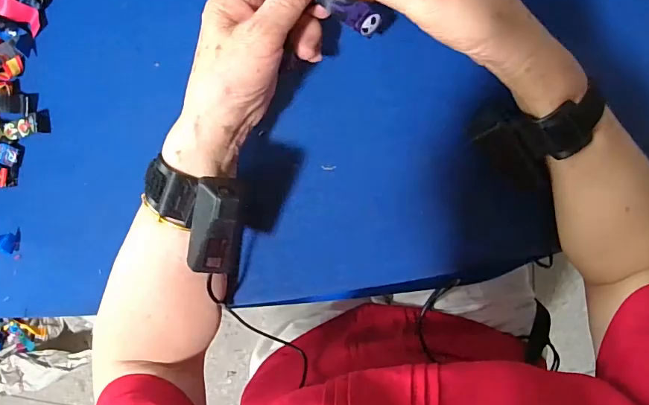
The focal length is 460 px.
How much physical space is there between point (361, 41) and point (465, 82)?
91 millimetres

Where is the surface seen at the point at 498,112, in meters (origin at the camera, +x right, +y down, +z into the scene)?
(0.147, -0.072, 0.358)

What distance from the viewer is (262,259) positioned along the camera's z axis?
379 millimetres

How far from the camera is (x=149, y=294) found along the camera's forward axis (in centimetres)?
31.6

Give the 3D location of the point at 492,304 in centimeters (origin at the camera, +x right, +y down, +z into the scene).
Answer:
(17.6, 10.6, 44.4)

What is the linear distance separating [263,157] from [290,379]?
0.231 metres

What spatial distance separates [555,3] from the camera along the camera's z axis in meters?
0.333

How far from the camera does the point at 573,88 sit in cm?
25.4

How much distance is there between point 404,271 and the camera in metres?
0.386

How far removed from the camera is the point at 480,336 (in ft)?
1.417

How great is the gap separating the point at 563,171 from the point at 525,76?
0.084m

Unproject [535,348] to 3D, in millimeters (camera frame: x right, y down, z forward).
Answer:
(224, 151, 424)

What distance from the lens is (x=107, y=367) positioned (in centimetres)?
33.1

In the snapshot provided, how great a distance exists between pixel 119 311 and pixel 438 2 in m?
0.312

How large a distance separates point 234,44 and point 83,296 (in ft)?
0.949

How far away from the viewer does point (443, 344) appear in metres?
0.422

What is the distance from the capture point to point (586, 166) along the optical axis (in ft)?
0.925

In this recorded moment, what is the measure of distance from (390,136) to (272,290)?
0.160 m
